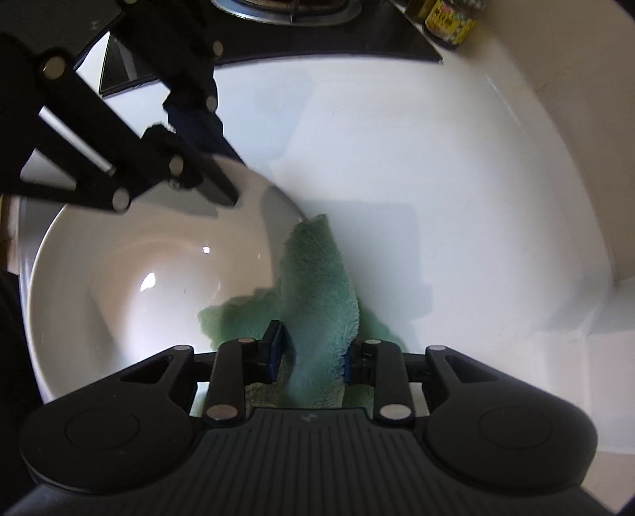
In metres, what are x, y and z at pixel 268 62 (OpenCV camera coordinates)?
(-0.041, -0.188, 0.243)

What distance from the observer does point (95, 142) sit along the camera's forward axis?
0.236 ft

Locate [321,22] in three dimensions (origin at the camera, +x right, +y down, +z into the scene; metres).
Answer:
(0.014, -0.274, 0.268)

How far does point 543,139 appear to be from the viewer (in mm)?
283

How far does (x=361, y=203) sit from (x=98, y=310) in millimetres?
209

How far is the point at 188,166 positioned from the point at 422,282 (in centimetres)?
18.4

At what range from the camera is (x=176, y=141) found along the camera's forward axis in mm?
104

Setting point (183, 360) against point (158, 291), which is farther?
point (158, 291)

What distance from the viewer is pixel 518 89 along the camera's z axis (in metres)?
0.288

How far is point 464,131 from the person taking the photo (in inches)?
10.73

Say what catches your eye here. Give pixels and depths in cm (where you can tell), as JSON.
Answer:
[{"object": "white bowl", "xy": [118, 286], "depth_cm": 17.0}, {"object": "green fluffy cloth", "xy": [317, 289]}]

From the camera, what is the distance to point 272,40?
0.809 ft

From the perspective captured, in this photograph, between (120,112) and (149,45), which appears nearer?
(149,45)

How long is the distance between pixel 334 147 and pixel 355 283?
11.3cm

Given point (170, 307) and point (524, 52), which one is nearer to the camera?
point (170, 307)

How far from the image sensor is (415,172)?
243mm

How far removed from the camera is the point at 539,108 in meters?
0.271

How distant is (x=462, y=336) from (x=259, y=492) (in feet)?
0.752
